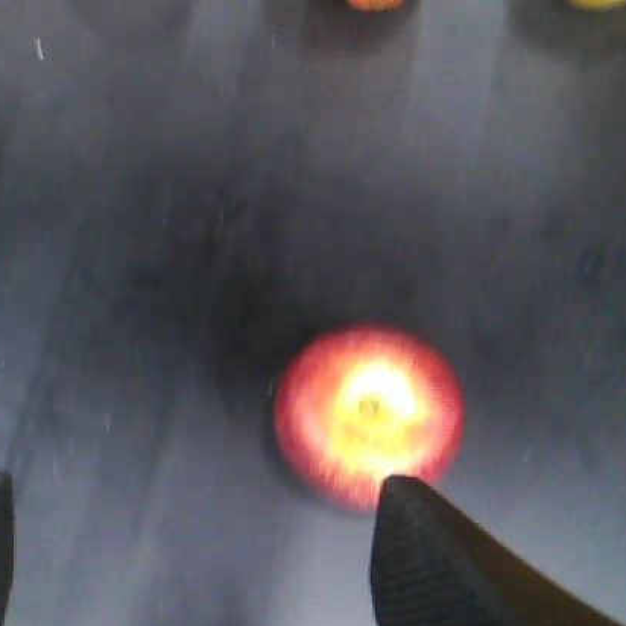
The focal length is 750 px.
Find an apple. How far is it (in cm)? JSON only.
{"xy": [369, 398], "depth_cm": 31.2}
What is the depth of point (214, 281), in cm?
41.2
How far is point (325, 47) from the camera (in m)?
0.450
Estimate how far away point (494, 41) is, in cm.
43.8
